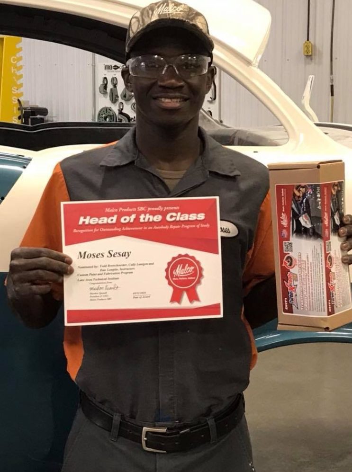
the clear safety glasses at (162, 64) distance from lens (metres) ... 1.5
the glasses lens at (146, 66) camera distance (metres) ... 1.5
the white certificate paper at (142, 261) camera range (metres) ... 1.5
depth to the gray work shirt at (179, 346) (metres) ... 1.6
distance from camera to pixel (194, 256) (metres) ... 1.6
viewer distance to pixel (236, 187) (metres) ... 1.6
